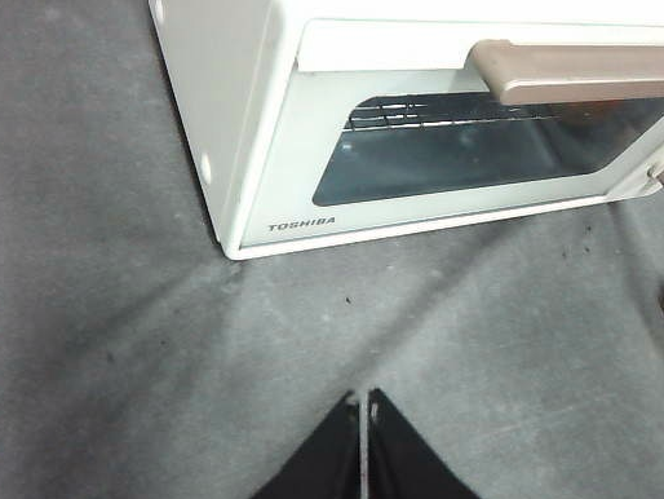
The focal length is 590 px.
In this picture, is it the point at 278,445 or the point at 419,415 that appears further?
the point at 419,415

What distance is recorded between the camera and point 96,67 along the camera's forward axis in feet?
1.375

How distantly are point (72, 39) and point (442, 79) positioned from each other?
0.967ft

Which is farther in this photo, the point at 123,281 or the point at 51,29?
the point at 51,29

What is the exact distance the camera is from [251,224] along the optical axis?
31.5 centimetres

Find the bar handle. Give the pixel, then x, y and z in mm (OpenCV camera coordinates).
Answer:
(594,73), at (110, -74, 244)

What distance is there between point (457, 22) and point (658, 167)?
28.5 centimetres

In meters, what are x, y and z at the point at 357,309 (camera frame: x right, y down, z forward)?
(0.016, 0.039, 0.378)

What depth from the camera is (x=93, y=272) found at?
1.127 feet

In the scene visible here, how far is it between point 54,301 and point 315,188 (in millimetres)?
156

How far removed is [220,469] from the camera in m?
0.307

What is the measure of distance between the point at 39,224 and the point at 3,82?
110 millimetres

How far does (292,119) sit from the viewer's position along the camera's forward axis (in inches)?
9.66

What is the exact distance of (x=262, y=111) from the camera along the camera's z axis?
239 millimetres

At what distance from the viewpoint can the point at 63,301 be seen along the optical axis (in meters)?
0.330

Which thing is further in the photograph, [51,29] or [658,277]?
[658,277]

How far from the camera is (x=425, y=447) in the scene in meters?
0.089

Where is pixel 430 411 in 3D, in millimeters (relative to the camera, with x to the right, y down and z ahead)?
(61, 100, 355)
